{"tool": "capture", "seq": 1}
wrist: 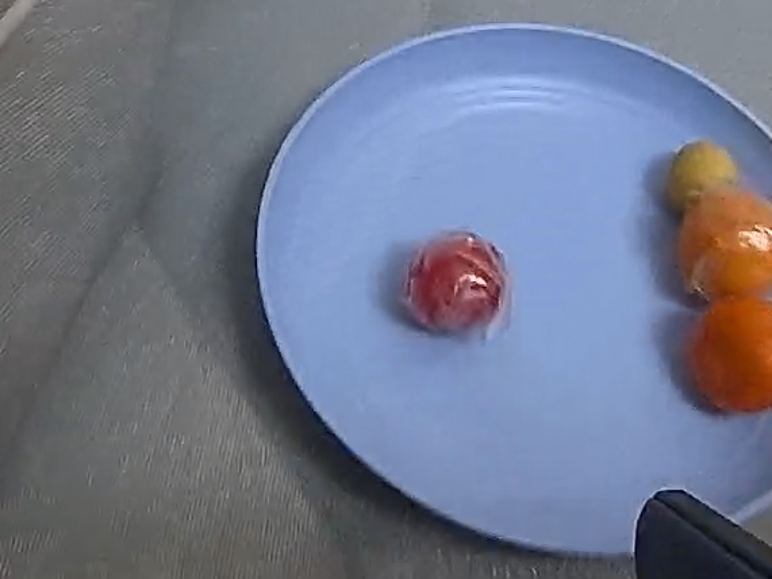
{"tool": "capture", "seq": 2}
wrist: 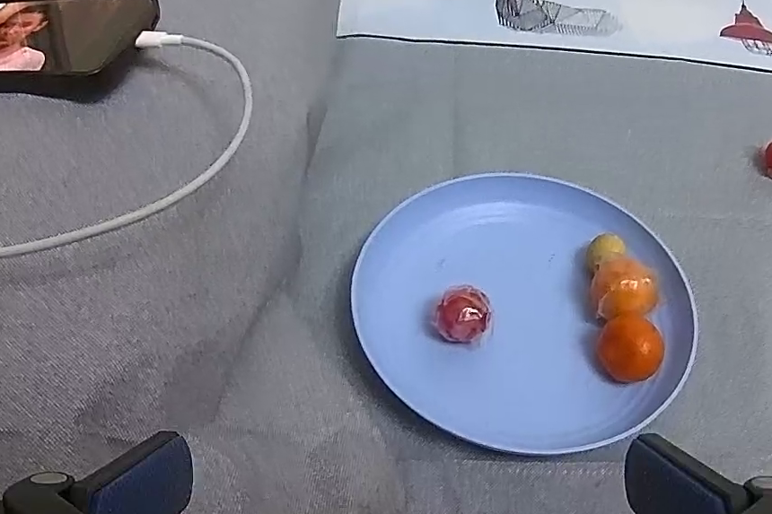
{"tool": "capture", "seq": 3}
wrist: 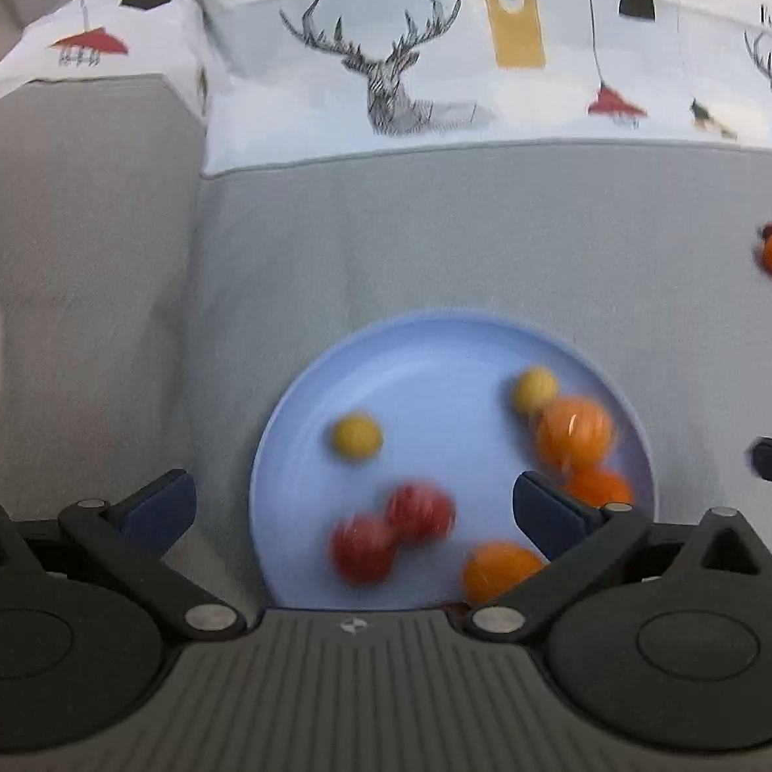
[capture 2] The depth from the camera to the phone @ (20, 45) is 28 centimeters.
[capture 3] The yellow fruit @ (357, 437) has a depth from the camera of 24 centimeters.
